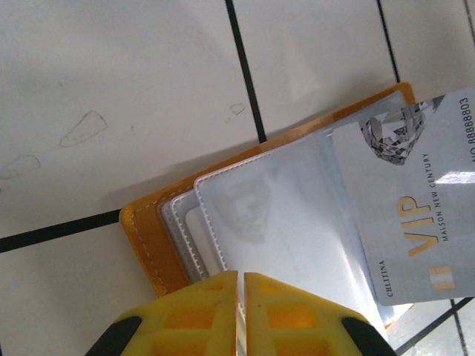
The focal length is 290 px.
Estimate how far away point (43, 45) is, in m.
0.091
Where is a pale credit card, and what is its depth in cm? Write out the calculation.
Location: (406, 159)
Opposite edges: (402, 109), (455, 297)
Size in pixels = √((455 − 402)² + (297 − 109)²) = 195 px
Actual size ≈ 8.4 cm
Depth = focal length × actual size / size in pixels = 290 × 8.4 / 195 = 12.5 cm
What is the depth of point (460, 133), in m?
0.110
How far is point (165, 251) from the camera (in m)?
0.096
